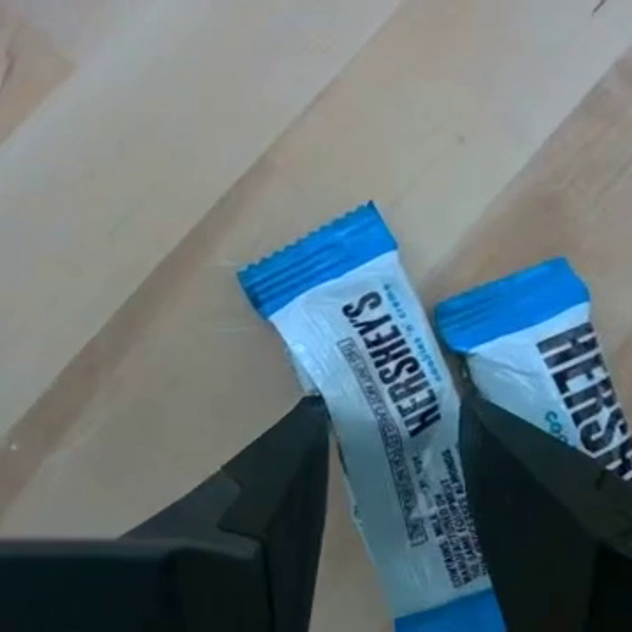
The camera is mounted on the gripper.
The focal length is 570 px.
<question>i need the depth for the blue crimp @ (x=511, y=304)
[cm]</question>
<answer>About 12.0 centimeters.</answer>
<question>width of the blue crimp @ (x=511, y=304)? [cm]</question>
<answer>About 1.2 centimeters.</answer>
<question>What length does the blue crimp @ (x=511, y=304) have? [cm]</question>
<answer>About 3.2 centimeters.</answer>
